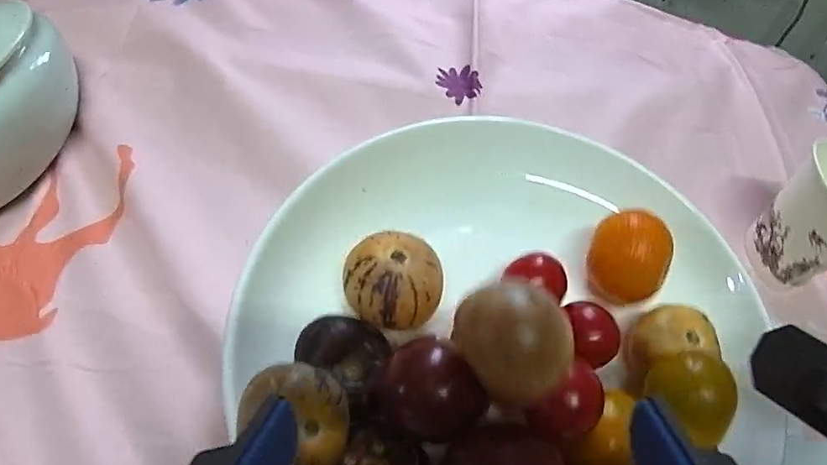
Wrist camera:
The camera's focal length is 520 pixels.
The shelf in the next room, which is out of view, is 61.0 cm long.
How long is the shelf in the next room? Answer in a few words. 61.0 cm
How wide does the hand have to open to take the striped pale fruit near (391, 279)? around 41 mm
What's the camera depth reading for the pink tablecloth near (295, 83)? around 284 mm
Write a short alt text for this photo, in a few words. Colorful round fruits on a plate
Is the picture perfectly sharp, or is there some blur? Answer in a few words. Some blur
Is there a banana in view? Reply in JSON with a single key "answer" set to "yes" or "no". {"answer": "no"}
